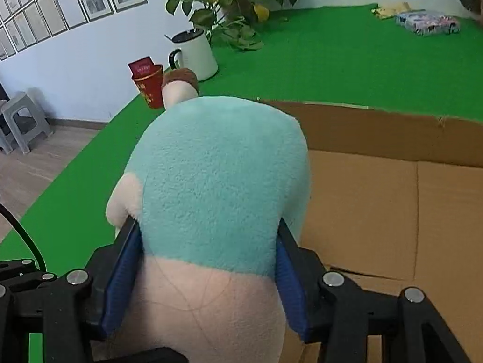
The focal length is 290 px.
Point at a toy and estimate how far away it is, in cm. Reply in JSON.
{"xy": [211, 177], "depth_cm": 10.4}
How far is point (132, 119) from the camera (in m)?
0.576
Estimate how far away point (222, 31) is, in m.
0.798
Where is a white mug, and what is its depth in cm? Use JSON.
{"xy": [193, 53], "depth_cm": 58.4}
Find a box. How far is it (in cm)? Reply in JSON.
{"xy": [448, 206], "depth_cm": 21.7}
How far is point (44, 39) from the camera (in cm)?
163.1
